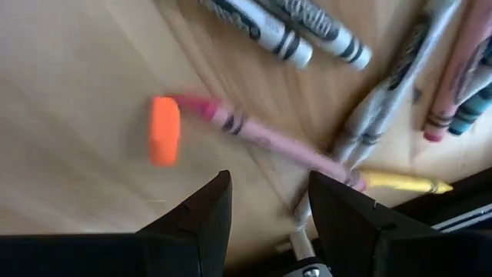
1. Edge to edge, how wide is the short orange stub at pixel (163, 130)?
0.011 m.
